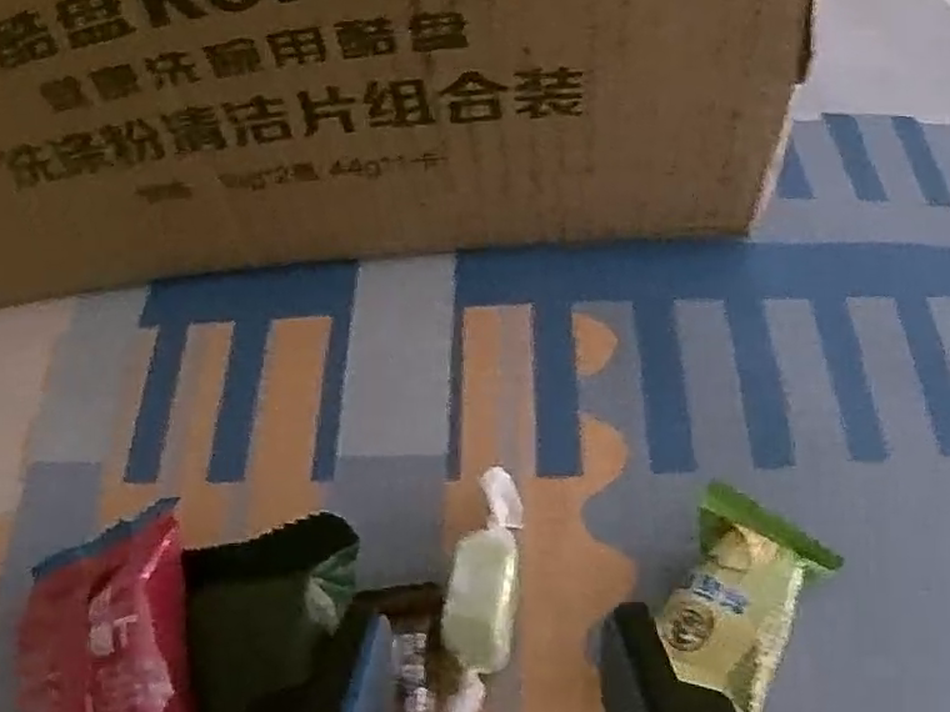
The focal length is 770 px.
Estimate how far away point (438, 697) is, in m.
0.140
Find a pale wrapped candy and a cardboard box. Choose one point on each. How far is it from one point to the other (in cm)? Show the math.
Pale wrapped candy: pixel (480, 603), depth ≈ 13.4 cm
Cardboard box: pixel (360, 33), depth ≈ 12.8 cm
Gap across the image ≈ 10.6 cm
Depth gap = 13.4 − 12.8 = 0.6 cm
Total distance = √(gap across the image² + depth gap²) = √(10.6² + 0.6²) = 10.6 cm
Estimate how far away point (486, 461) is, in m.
0.166
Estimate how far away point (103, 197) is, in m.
0.164
